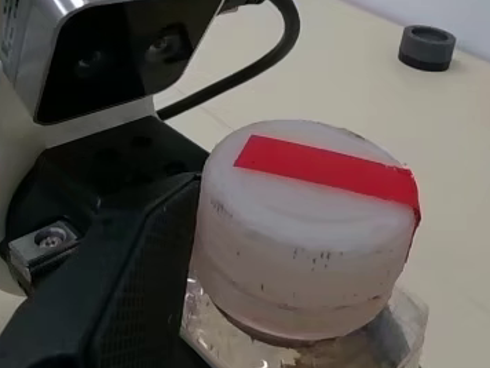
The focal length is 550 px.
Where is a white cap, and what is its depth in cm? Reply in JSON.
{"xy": [297, 258], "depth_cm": 9.3}
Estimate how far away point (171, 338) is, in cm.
8.1
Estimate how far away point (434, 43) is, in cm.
62.5
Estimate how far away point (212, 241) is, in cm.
9.9
